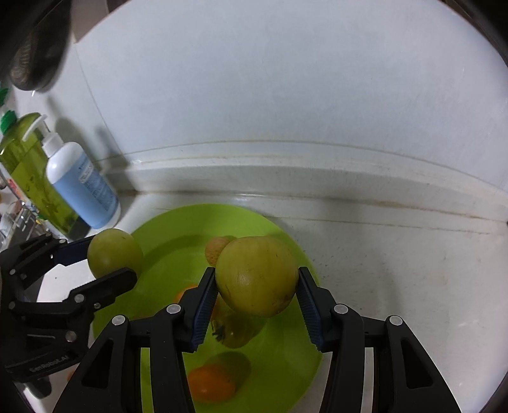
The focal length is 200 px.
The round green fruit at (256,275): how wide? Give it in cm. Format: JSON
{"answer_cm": 4.6}
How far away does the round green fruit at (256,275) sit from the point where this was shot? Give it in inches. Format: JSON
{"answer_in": 3.8}
